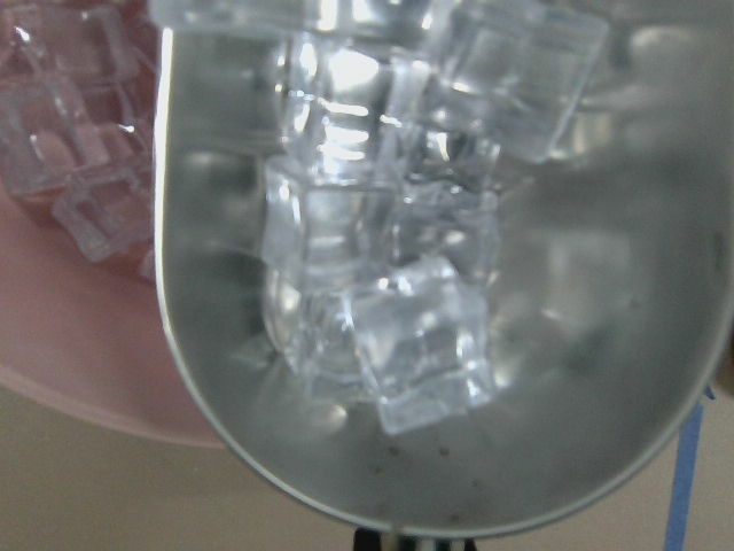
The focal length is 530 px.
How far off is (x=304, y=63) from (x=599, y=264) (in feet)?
0.257

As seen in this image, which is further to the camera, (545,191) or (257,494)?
(257,494)

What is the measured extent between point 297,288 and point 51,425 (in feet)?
0.500

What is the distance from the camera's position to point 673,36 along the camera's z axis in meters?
0.111

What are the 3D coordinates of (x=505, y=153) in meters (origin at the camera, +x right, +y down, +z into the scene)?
(0.032, -0.028, 0.123)

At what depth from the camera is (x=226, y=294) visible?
11.0 centimetres

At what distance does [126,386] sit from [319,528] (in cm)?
12.1

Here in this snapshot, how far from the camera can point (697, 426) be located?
0.793ft

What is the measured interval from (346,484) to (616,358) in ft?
0.206

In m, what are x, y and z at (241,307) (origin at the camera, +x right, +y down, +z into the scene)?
(-0.027, 0.007, 0.112)

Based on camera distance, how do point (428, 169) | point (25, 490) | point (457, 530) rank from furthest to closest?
1. point (25, 490)
2. point (428, 169)
3. point (457, 530)

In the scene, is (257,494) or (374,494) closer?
(374,494)

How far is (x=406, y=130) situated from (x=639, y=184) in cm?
5.3

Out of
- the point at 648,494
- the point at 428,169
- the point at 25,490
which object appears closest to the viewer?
the point at 428,169

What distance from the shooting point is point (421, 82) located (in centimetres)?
12.1

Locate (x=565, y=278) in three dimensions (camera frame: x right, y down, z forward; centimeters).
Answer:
(4.5, 0.1, 12.0)

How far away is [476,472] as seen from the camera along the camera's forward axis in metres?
0.108

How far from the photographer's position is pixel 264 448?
110mm

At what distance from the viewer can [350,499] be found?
0.105m

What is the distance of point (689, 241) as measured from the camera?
0.353ft

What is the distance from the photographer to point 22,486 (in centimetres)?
20.9

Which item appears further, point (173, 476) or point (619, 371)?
point (173, 476)

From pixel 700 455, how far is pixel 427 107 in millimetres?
222
